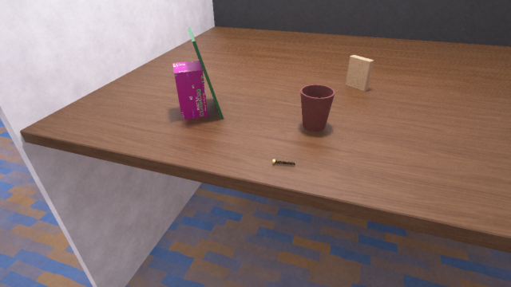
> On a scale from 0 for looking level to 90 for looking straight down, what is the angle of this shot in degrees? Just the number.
34
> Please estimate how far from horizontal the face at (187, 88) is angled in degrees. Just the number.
90
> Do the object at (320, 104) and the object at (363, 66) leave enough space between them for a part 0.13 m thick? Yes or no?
Yes.
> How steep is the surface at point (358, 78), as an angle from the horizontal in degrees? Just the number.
90
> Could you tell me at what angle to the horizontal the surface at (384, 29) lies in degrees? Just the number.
90
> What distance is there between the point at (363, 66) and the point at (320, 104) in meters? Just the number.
0.25
